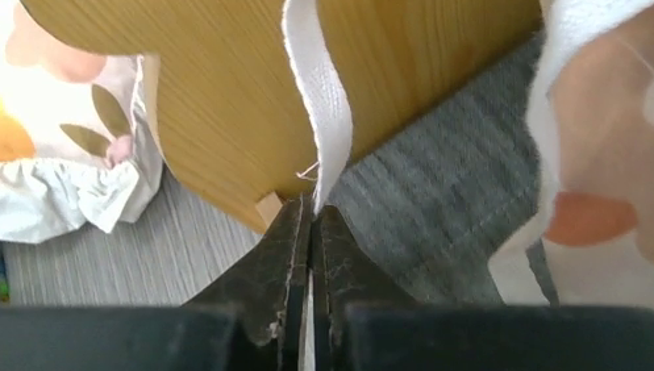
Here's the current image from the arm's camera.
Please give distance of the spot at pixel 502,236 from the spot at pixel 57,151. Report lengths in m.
0.248 metres
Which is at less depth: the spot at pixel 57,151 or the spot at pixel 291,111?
the spot at pixel 291,111
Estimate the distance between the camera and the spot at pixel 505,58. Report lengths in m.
0.242 metres
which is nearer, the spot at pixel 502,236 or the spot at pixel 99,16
the spot at pixel 99,16
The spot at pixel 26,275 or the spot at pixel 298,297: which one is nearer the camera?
the spot at pixel 298,297
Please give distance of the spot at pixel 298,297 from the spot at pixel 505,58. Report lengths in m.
0.188 metres
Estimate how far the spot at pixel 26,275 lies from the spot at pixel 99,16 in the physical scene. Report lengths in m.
0.296 metres
